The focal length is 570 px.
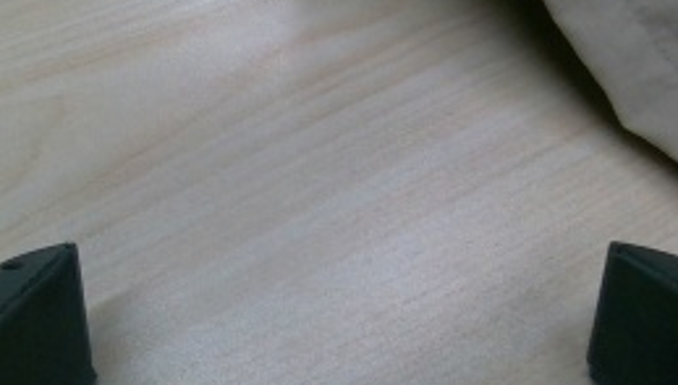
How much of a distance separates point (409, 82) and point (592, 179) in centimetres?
4.5

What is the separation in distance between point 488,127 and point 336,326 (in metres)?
0.059

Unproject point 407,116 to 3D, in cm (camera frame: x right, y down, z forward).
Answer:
(1.5, -1.7, 13.2)

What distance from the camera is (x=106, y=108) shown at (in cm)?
12.5

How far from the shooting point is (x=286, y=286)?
10.8 centimetres

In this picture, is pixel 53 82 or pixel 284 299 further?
pixel 53 82

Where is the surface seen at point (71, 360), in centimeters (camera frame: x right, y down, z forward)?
(-3.8, 2.4, 7.6)

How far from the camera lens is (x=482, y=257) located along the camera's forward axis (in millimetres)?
115

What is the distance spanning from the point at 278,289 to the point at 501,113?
0.218 ft

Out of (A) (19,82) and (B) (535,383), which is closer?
(B) (535,383)

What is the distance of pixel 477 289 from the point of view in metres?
0.111

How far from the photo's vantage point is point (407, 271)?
4.41 inches

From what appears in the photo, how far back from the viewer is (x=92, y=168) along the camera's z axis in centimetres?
11.7

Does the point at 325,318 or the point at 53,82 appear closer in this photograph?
the point at 325,318

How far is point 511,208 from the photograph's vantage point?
0.400 feet

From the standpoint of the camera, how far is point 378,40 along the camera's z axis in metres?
0.144

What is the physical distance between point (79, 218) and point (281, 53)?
6.1cm

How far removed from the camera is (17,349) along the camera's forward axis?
6.3 cm

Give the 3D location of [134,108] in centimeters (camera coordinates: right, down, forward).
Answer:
(-4.6, -1.9, 12.6)

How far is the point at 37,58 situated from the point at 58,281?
79mm

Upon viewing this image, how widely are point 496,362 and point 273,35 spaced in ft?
0.298
